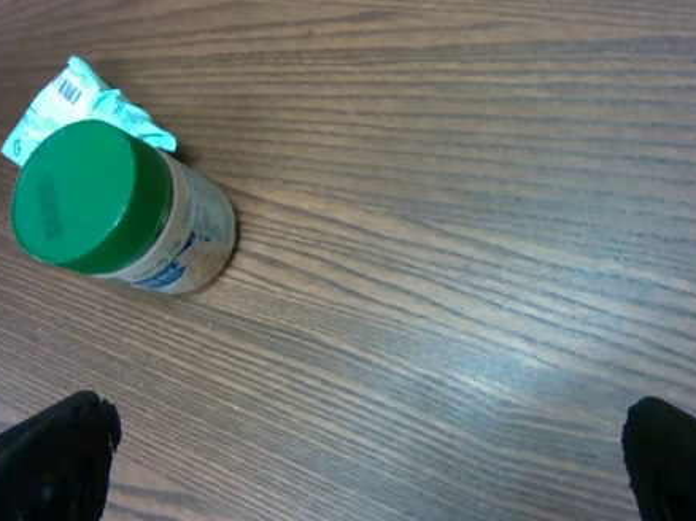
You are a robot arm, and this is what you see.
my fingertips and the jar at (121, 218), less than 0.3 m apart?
yes
